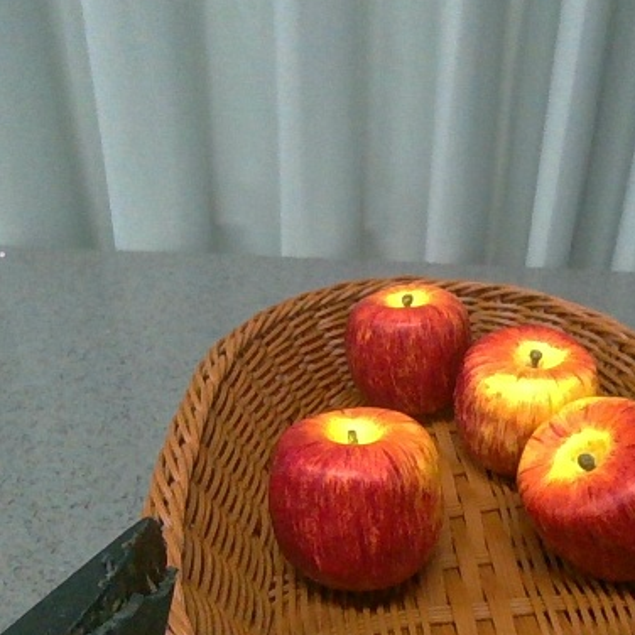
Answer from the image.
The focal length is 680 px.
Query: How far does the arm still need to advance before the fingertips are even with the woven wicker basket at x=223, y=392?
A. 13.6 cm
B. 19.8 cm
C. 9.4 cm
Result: B.
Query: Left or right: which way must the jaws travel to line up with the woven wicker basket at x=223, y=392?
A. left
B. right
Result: A.
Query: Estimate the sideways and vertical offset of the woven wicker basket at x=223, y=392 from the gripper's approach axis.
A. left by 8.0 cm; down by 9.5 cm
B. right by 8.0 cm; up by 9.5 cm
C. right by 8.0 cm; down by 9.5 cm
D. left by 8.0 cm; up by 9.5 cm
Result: A.
